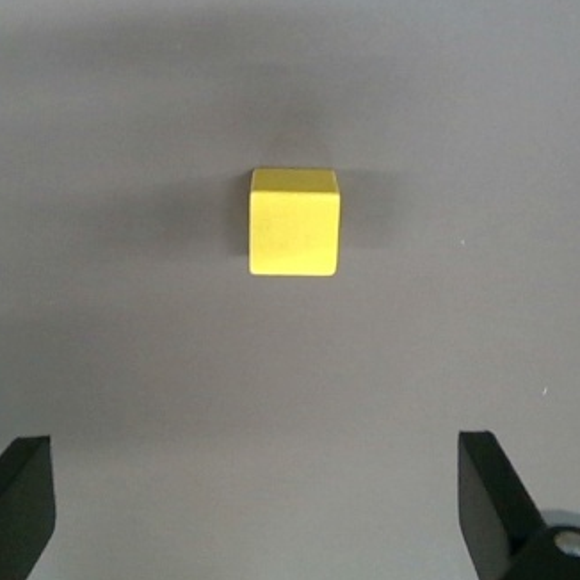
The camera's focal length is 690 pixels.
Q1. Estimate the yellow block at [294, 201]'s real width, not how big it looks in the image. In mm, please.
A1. About 49 mm.

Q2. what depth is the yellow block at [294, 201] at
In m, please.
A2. About 0.380 m.

